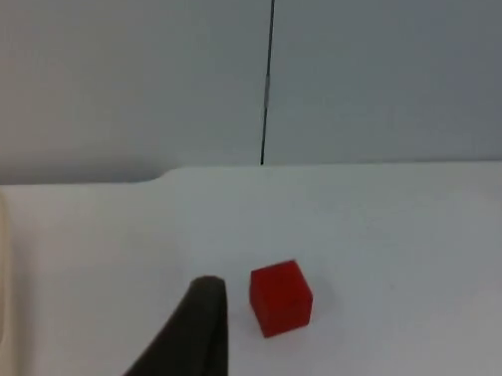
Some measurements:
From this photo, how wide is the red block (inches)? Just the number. 2.5
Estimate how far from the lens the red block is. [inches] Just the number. 23.7
